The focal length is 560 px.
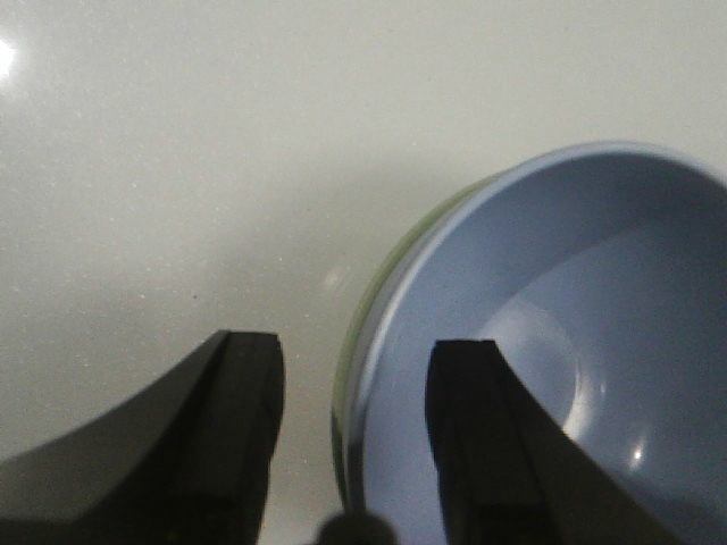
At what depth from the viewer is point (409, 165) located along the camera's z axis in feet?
0.659

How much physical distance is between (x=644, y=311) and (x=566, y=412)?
1.58 inches

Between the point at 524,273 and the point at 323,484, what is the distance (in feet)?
0.321

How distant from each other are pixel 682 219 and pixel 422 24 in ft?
0.363

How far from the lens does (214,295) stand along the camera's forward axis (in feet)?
0.614

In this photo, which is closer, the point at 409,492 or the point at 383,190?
the point at 409,492

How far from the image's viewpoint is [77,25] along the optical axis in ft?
0.604

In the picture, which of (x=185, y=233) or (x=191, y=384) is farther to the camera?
(x=185, y=233)

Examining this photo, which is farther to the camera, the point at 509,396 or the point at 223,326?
the point at 223,326

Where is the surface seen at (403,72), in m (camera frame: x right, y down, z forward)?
(0.014, -0.063, 0.202)

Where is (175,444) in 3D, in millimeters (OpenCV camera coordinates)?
(-26, 27, 78)

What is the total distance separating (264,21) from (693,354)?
0.577ft

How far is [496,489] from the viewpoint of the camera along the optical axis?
0.073 m

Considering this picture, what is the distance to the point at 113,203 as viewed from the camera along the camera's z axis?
183 mm

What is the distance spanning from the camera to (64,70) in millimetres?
183

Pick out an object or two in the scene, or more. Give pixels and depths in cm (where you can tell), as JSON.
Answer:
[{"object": "blue bowl", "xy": [568, 329], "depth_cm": 18.1}, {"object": "green bowl", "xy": [392, 267]}]

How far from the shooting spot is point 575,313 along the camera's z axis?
18.0 centimetres

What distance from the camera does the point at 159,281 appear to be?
0.605 feet
